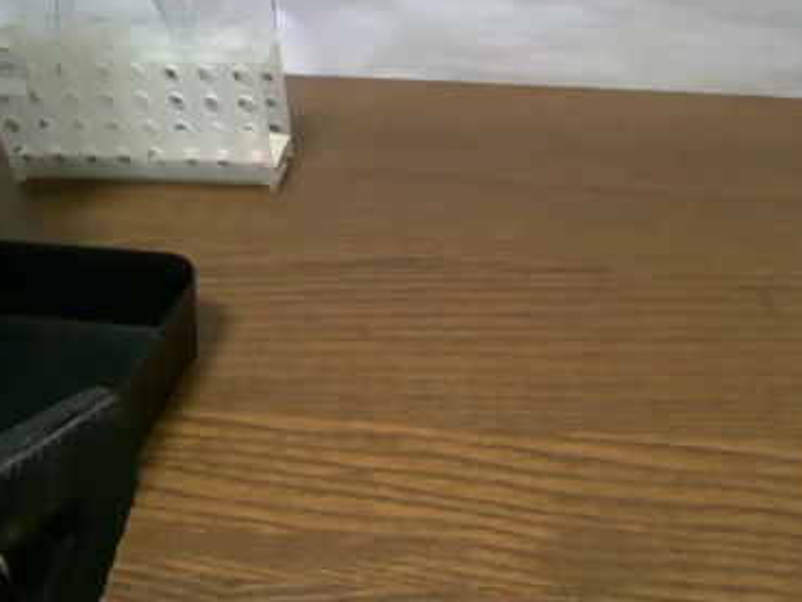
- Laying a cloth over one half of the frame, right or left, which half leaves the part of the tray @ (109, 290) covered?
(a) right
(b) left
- (b) left
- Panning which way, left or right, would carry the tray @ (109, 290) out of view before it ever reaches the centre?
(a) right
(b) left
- (a) right
